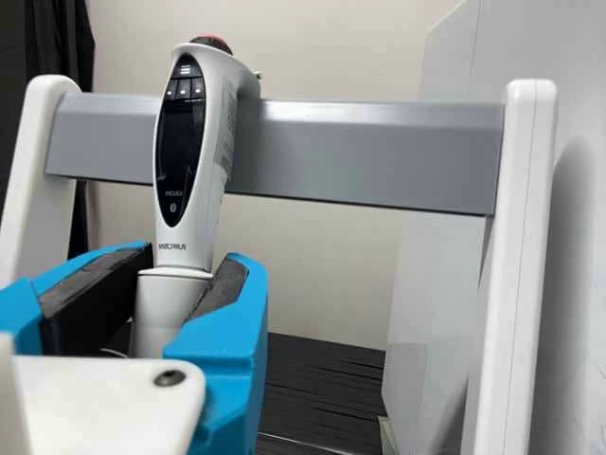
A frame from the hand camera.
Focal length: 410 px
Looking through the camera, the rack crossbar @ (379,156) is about 198 mm away.
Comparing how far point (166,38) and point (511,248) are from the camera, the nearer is point (511,248).
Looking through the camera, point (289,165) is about 208 mm away.
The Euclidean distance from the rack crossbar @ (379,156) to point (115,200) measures 965 mm.
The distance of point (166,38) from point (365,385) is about 836 mm.
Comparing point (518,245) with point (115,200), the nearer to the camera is point (518,245).
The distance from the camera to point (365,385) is 630 mm.
